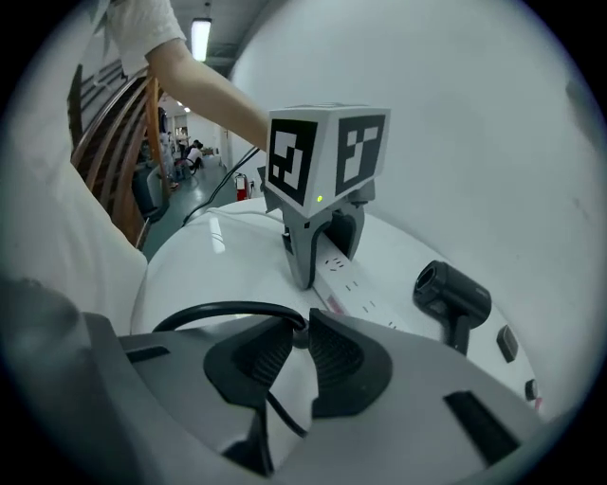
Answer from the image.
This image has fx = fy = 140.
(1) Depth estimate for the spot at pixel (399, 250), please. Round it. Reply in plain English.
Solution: Along the camera's viewing axis, the spot at pixel (399, 250) is 27 cm out.
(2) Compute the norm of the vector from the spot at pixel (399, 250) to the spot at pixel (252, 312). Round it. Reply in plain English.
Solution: The spot at pixel (252, 312) lies at a distance from the spot at pixel (399, 250) of about 31 cm.
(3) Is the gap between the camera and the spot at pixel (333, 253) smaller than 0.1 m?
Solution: nope
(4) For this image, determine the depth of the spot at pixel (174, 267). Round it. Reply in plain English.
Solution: Measured from the camera, the spot at pixel (174, 267) is 18 cm away.
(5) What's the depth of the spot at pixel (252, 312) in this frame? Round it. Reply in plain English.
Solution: Along the camera's viewing axis, the spot at pixel (252, 312) is 8 cm out.
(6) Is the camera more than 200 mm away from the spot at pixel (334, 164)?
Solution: nope
